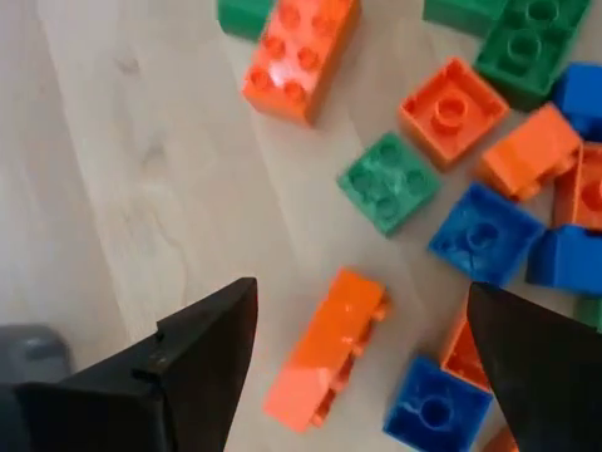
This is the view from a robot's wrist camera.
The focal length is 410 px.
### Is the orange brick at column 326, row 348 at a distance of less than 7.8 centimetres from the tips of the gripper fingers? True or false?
true

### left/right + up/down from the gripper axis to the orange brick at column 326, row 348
1.2 centimetres to the left, 3.9 centimetres down

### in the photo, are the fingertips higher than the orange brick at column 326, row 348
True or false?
true

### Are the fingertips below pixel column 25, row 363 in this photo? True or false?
false

